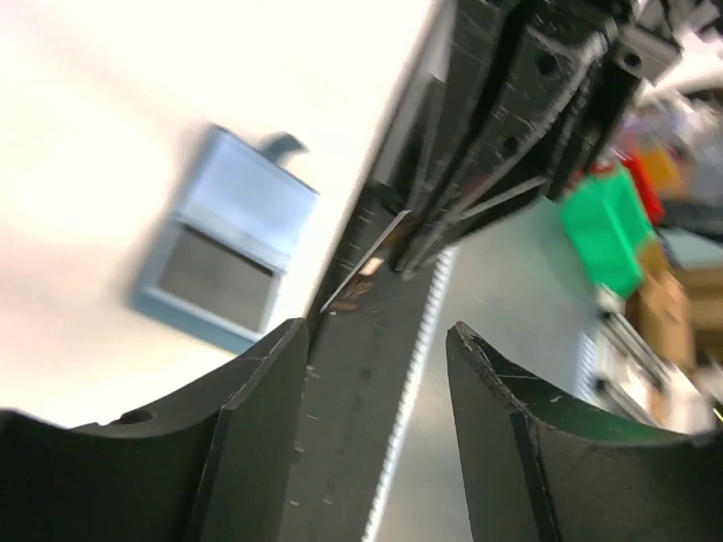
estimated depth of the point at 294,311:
0.388 m
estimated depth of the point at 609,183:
0.730 m
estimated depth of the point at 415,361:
0.468 m
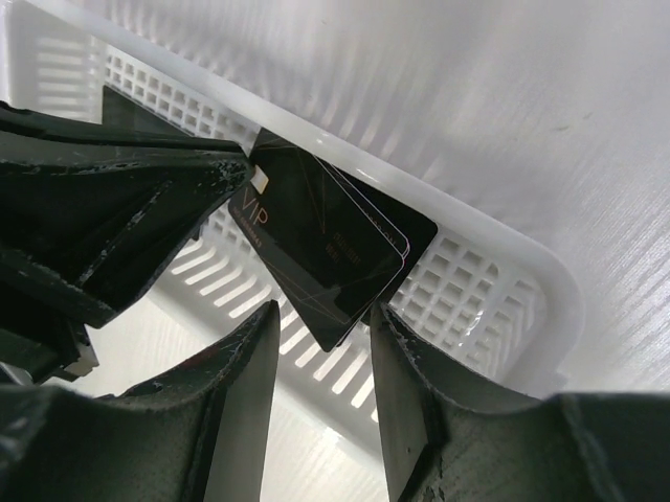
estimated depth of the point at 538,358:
0.110 m
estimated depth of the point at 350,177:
0.146 m
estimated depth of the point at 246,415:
0.086 m
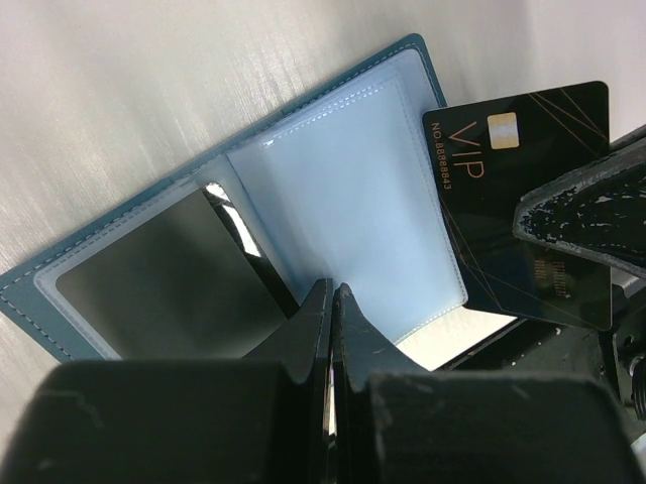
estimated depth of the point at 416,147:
0.143 m
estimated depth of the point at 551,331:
0.206 m
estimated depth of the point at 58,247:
0.117 m
